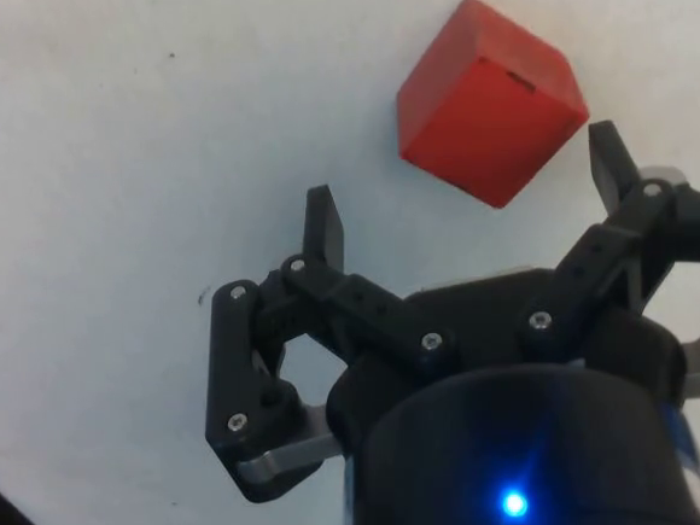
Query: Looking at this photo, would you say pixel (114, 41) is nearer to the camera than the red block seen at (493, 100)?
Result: no
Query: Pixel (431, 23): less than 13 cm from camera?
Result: no
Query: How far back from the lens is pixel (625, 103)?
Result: 0.307 m
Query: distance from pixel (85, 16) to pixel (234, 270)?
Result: 0.140 m
